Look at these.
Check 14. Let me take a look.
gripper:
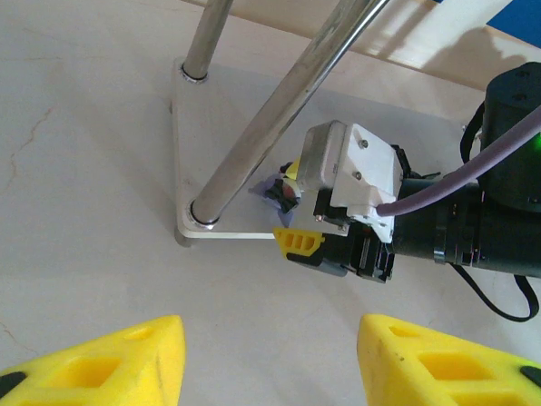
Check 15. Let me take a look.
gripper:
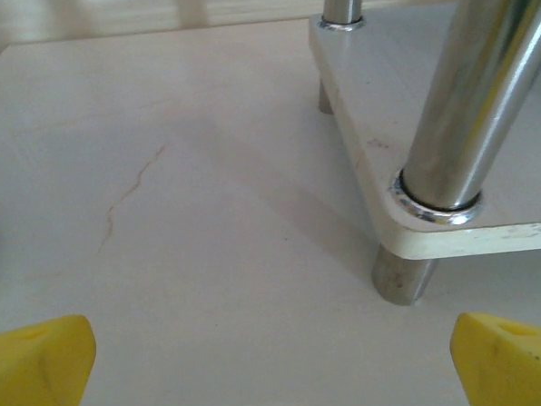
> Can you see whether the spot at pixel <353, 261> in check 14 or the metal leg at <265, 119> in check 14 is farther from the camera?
the spot at pixel <353, 261> in check 14
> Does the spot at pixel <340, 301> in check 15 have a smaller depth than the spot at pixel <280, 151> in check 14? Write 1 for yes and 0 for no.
1
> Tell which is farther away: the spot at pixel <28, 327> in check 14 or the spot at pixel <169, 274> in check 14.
the spot at pixel <169, 274> in check 14
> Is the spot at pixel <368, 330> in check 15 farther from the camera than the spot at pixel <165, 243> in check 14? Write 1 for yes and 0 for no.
0
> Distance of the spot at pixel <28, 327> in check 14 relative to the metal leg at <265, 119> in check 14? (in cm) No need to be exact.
around 25 cm
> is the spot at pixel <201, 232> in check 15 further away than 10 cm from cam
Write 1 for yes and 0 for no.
1
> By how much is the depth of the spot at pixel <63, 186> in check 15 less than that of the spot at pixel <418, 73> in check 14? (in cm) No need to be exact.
49 cm
